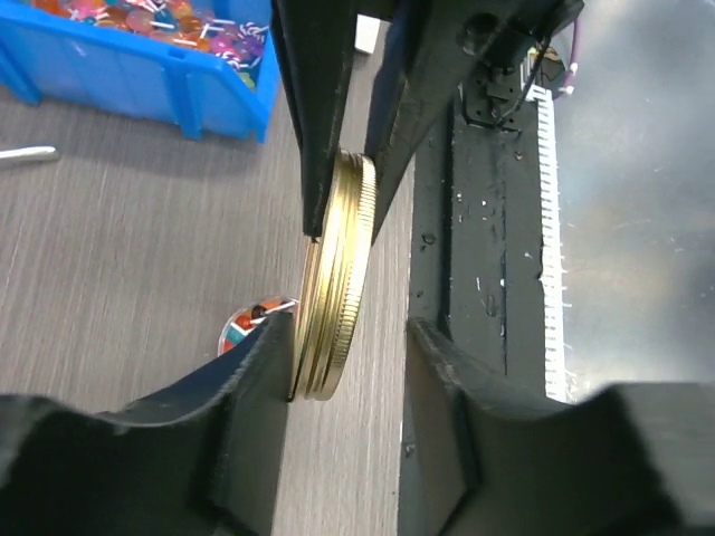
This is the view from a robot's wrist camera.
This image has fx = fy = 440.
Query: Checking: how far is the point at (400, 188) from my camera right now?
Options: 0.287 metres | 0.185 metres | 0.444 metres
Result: 0.444 metres
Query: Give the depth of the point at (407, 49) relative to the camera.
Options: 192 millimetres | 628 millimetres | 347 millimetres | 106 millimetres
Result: 106 millimetres
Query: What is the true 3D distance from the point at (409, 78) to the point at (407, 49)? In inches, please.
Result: 0.3 inches
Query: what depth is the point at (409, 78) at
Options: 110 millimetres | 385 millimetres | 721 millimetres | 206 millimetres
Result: 110 millimetres
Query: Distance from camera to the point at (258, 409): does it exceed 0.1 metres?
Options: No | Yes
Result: No
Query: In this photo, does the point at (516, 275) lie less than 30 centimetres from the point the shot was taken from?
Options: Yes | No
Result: No
